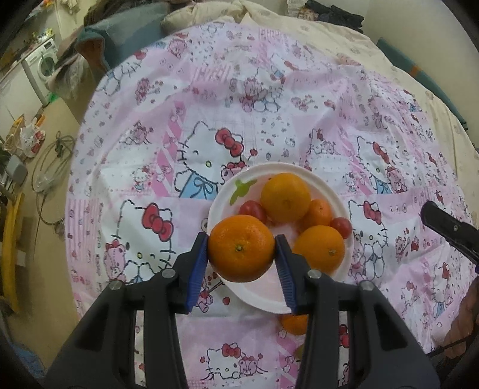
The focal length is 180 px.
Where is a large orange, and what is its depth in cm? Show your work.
Position in the image: (240, 242)
Opposite edges: (241, 214), (241, 282)
Size in the image = 282 - 214 = 68 px
True size ~ 4.2 cm
Distance = focal length * true size / size in the image = 180 * 4.2 / 68 = 11.1 cm
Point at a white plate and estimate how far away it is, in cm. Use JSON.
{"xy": [263, 293], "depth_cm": 18.9}
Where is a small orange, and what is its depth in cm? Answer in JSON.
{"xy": [321, 245], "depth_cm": 18.3}
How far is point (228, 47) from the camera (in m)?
0.388
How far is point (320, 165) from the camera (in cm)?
28.7
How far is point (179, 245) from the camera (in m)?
0.199
